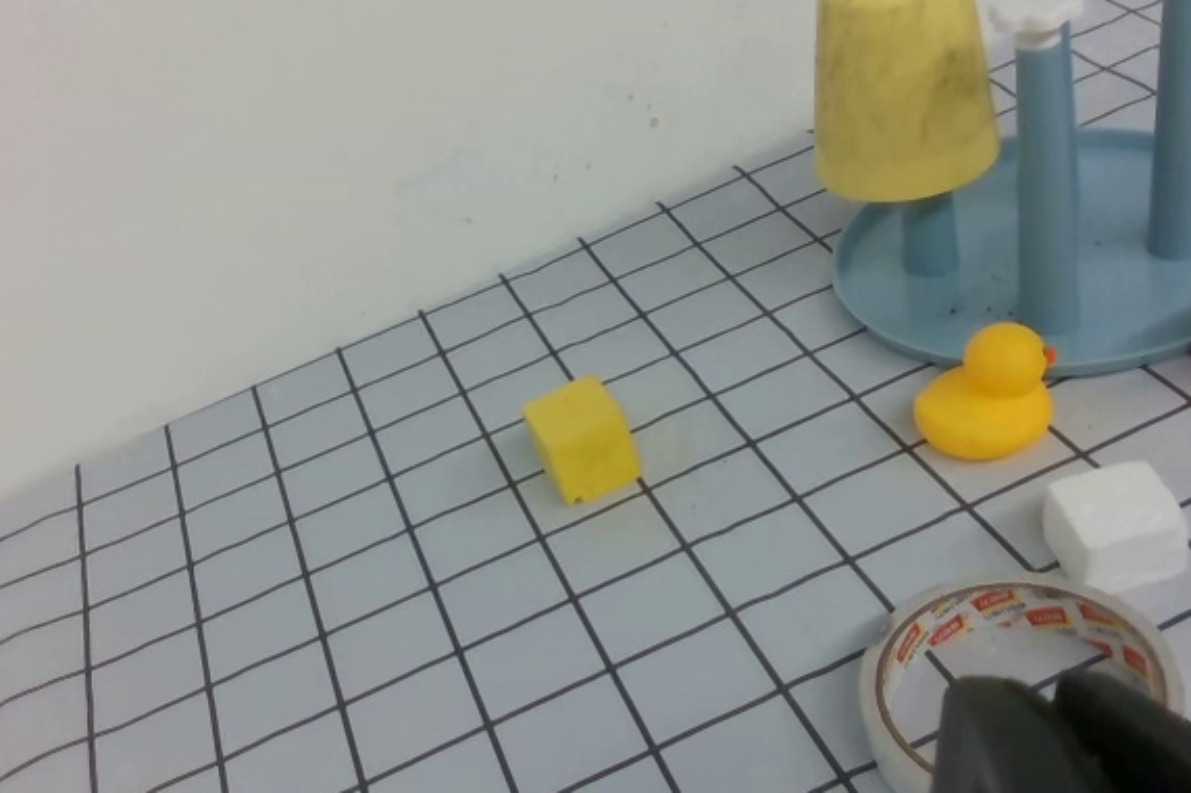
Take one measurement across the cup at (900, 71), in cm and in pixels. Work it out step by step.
Actual span ≈ 6.7 cm
Opposite edges: (815, 81), (985, 62)
Span in the image = √((985 − 815)² + (81 − 62)²) = 171 px
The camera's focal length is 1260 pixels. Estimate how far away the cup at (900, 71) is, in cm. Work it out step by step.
Distance from the camera = focal length × actual span / span in the image = 1260 × 6.7 / 171 = 49.4 cm
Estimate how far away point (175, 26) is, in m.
0.578
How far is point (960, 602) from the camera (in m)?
0.423
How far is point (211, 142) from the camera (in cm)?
61.0
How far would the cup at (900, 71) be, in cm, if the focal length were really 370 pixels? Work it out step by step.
Distance from the camera = focal length × actual span / span in the image = 370 × 6.7 / 171 = 14.5 cm
